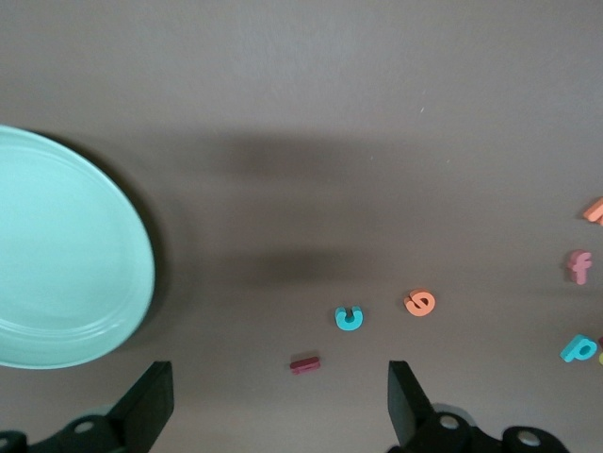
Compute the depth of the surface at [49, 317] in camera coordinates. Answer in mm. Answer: About 310 mm.
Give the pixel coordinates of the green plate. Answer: [66, 256]
